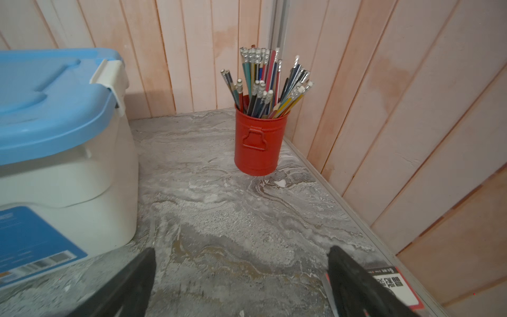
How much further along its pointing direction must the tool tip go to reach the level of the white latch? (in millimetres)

151 mm.

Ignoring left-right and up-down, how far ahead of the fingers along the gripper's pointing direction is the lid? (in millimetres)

64 mm.

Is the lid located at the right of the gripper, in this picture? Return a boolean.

False

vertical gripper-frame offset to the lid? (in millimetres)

Up by 58 mm.

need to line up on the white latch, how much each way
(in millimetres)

Left by 141 mm and up by 73 mm.

